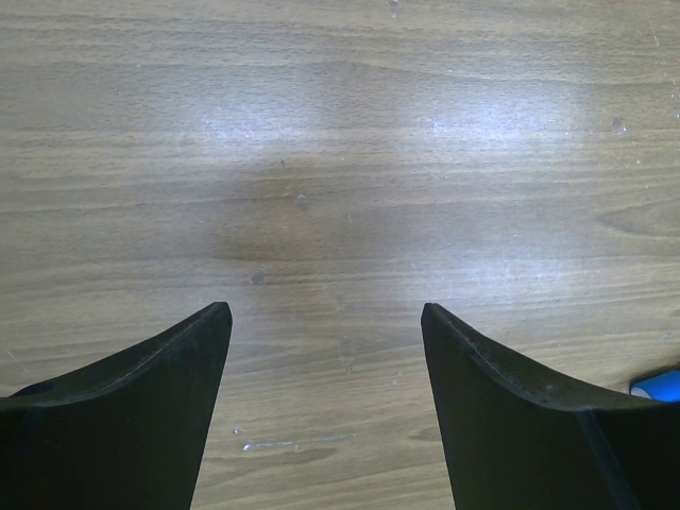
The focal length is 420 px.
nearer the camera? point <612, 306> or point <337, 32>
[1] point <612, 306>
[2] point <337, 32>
2
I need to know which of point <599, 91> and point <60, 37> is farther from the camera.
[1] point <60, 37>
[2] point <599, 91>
2
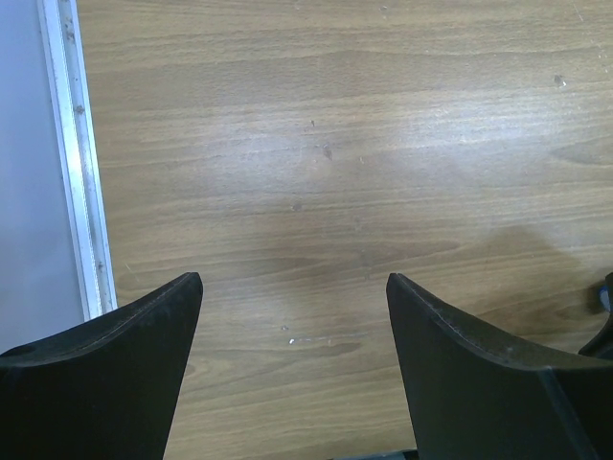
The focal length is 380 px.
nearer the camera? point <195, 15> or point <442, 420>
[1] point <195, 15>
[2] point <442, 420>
2
